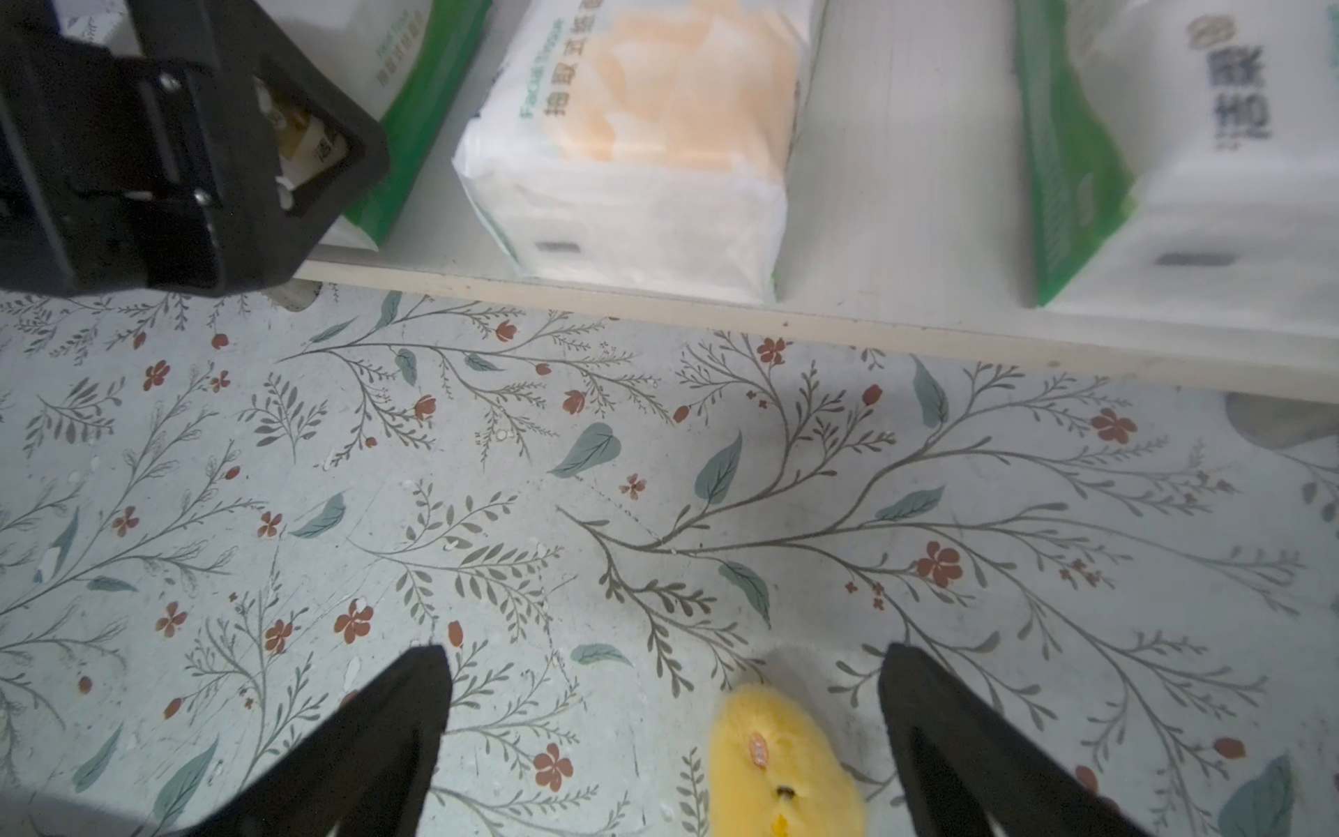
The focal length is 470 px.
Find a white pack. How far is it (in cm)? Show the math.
Pixel: (625, 149)
Edge pixels: (477, 115), (789, 152)
Span in pixels = √((789 − 477)² + (152 − 115)²) = 314 px
Physical span ≈ 7.9 cm
Depth = focal length × physical span / span in pixels = 470 × 7.9 / 314 = 11.8 cm
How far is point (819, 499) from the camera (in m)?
0.20
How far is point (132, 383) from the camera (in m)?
0.27
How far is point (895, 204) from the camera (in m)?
0.16
